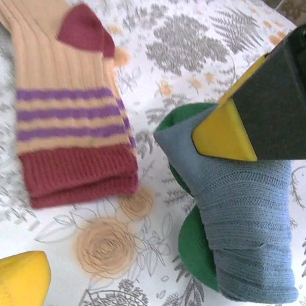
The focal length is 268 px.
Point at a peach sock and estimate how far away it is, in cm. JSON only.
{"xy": [69, 116], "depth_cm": 21.4}
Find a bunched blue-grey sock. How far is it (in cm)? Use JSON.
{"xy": [250, 219], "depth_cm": 14.5}
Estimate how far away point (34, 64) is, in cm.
23.0
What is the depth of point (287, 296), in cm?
14.1
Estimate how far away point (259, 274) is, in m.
0.141
